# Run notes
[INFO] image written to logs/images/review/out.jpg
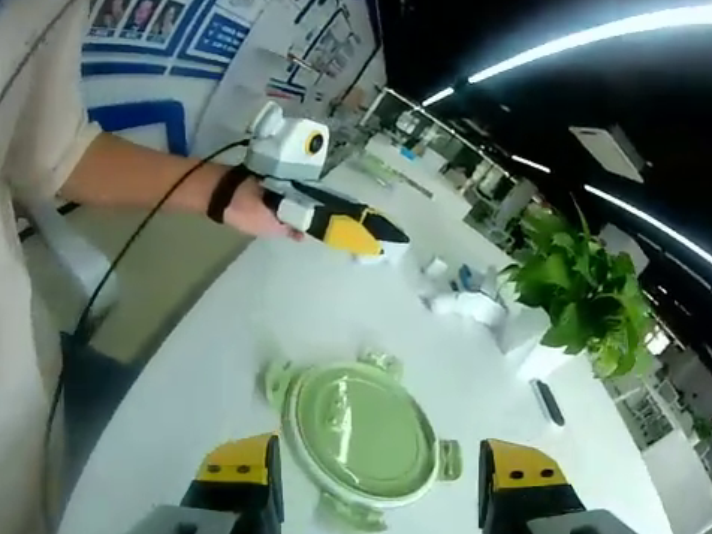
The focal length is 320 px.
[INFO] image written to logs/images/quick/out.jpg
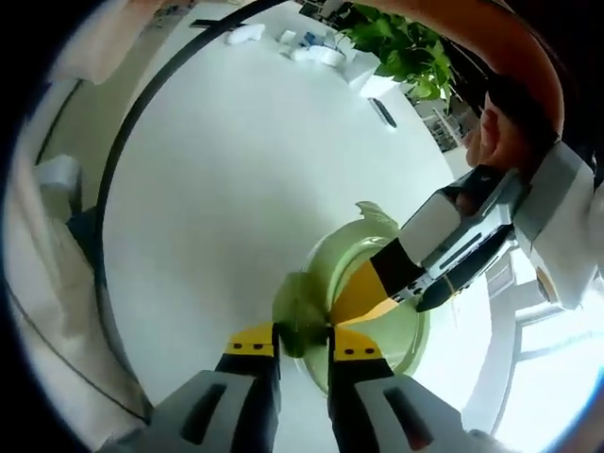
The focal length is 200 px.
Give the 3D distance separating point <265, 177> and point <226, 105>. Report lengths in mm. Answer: 131
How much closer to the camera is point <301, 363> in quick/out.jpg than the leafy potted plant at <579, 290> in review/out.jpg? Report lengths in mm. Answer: 321
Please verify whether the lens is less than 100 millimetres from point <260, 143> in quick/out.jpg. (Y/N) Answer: N.
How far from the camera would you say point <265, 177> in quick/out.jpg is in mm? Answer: 216
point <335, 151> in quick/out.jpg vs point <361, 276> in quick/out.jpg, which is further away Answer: point <335, 151> in quick/out.jpg
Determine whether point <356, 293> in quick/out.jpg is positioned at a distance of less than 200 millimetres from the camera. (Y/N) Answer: Y.
